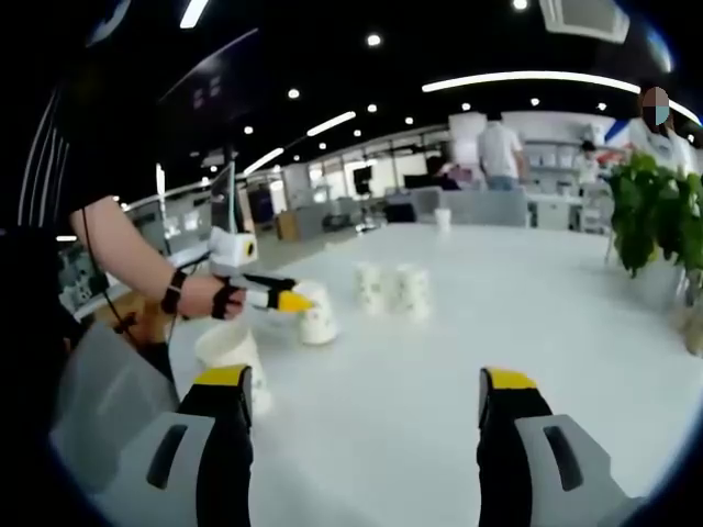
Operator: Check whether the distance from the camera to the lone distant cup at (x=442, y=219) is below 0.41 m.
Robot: no
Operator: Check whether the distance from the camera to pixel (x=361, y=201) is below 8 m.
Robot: yes
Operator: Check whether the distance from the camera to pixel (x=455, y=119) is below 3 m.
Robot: no
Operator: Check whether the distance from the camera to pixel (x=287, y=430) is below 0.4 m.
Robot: yes
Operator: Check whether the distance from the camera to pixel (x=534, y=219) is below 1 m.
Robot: no
